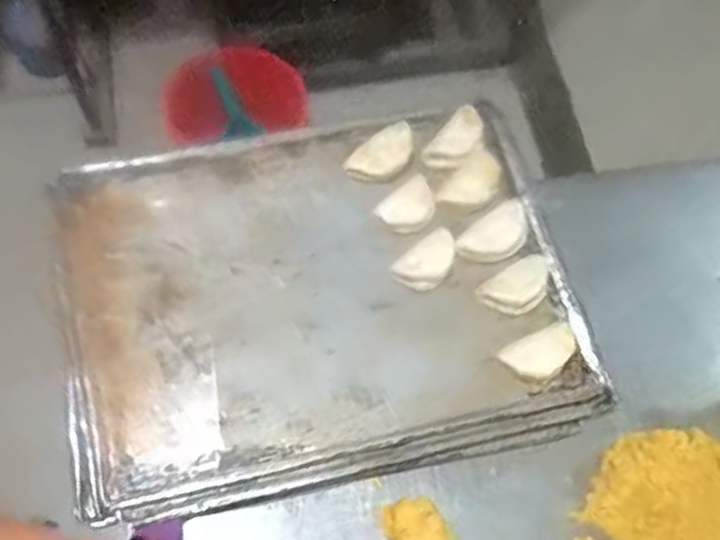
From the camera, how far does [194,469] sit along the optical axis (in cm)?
56.5

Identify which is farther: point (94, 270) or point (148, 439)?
point (94, 270)

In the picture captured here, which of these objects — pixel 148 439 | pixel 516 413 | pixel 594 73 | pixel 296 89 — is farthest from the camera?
pixel 594 73

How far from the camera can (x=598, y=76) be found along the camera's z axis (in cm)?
207.9

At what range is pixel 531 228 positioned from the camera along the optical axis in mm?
692

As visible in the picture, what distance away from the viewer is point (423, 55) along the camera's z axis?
1874 mm

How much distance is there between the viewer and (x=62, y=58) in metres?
1.824

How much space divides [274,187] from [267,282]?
0.101 m

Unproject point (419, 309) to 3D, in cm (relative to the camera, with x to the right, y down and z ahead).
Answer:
(5.6, 3.8, 66.6)

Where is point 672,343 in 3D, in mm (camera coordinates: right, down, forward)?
(308, 75, 709)

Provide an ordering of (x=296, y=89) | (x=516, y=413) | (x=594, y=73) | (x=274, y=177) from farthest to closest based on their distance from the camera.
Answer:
(x=594, y=73) > (x=296, y=89) > (x=274, y=177) > (x=516, y=413)

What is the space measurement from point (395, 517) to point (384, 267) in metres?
0.234

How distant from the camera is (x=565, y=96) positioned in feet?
6.195

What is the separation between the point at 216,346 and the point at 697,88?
1775 millimetres

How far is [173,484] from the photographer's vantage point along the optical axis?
0.556 meters

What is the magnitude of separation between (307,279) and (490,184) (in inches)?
7.98

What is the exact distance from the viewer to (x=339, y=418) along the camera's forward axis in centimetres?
60.2

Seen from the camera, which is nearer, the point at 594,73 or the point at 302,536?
the point at 302,536

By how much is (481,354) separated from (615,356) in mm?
148

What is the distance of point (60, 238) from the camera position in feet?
2.123

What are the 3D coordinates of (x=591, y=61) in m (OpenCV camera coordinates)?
(0.653, -0.588, 2.081)

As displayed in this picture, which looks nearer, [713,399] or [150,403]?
[150,403]

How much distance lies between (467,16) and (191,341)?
4.691ft
